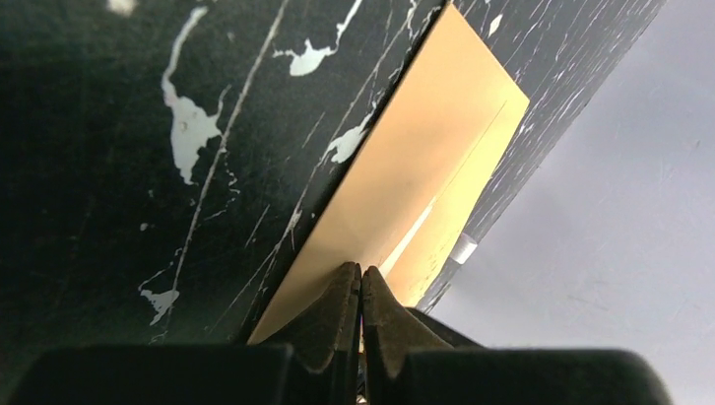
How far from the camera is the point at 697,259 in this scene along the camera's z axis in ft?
1.987

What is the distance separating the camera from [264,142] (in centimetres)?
6.6

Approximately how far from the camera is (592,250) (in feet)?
2.247

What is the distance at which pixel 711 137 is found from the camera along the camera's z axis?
1.892ft

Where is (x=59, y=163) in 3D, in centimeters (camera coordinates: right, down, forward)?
(-2.9, -0.4, 4.2)

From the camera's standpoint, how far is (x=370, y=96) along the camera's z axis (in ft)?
0.274

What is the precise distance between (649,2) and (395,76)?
1.395 feet

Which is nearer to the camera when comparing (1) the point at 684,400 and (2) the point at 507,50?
(2) the point at 507,50

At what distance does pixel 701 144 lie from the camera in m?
0.584

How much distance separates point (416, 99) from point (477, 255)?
74.2 centimetres

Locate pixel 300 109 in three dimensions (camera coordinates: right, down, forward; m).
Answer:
(-0.009, -0.015, 0.068)

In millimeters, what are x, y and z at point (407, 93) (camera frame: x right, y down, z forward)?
(11, -24, 95)

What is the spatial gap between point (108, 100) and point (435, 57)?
2.75 inches

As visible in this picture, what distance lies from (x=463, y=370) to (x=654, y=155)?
2.397 feet

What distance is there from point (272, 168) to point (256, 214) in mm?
11

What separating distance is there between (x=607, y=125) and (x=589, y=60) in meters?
0.386

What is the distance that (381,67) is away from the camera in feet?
0.261

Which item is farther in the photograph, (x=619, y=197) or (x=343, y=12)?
(x=619, y=197)

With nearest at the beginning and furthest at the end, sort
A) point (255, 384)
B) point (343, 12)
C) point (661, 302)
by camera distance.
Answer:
point (255, 384), point (343, 12), point (661, 302)

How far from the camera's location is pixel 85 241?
5.1cm

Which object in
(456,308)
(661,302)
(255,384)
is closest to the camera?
(255,384)

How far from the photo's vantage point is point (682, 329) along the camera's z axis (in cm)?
63.0

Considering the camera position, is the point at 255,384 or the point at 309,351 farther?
the point at 309,351
